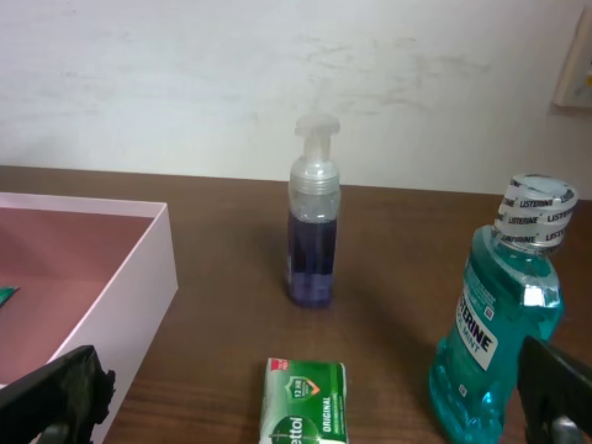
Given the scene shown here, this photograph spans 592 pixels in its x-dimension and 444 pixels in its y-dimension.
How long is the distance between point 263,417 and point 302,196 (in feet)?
0.56

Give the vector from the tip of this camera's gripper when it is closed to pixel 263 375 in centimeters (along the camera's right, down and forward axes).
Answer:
(-2.4, 8.2, 20.8)

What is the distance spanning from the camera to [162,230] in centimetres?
34.1

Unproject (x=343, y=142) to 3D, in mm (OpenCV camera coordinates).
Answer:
(72, -120, 604)

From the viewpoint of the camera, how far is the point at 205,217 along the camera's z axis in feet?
1.69

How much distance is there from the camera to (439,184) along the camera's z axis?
0.63 meters

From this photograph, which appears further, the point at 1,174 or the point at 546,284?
the point at 1,174

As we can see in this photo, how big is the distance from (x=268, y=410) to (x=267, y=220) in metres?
0.30

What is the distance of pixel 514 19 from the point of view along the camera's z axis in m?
0.52

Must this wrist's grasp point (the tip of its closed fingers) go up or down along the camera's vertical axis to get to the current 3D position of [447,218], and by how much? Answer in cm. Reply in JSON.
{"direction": "up", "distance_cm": 3.9}

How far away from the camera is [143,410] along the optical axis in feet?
0.89

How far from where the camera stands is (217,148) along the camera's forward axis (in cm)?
61.5

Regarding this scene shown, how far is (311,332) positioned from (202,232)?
0.20 m

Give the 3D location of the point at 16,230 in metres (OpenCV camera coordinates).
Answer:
(-0.254, 0.007, 0.359)

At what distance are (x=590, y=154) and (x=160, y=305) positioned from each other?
638mm

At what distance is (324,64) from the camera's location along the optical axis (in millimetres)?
555

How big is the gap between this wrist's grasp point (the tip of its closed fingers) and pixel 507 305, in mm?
150

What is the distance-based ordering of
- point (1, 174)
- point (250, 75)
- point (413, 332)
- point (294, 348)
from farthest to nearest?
point (1, 174) → point (250, 75) → point (413, 332) → point (294, 348)

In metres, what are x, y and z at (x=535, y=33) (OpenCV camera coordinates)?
(0.319, -0.250, 0.528)

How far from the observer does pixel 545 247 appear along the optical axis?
0.654 feet

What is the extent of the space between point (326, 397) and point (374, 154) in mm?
430

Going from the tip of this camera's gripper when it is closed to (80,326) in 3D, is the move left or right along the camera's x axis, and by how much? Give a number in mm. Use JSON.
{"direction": "left", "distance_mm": 114}

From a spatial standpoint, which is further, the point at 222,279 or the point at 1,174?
the point at 1,174

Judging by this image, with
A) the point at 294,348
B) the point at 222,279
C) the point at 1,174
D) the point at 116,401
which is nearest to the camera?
the point at 116,401

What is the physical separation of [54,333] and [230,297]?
0.15m

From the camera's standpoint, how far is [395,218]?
0.54 meters

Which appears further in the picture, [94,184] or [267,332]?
[94,184]
